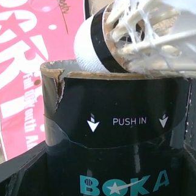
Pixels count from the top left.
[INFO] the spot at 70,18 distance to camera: 19.5 in
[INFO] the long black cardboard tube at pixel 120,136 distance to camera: 3.2 in
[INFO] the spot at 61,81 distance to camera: 3.3 in
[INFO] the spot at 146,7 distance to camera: 3.0 in
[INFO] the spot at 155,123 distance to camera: 3.3 in
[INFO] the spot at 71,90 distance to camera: 3.3 in
